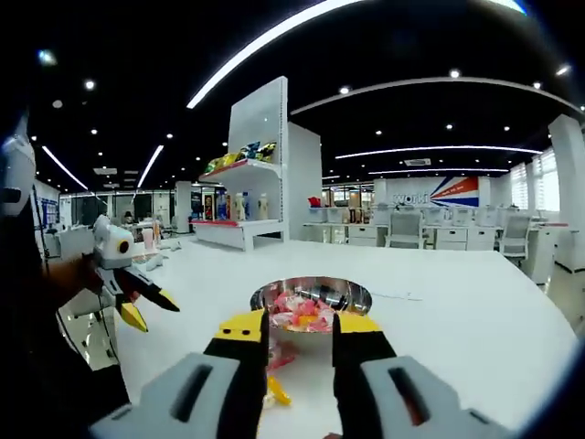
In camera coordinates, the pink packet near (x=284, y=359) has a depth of 0.23 m.
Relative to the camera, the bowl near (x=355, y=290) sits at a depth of 0.33 m.
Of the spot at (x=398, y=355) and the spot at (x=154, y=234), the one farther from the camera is the spot at (x=154, y=234).
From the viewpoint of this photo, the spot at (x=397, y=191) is 7.66 m away.
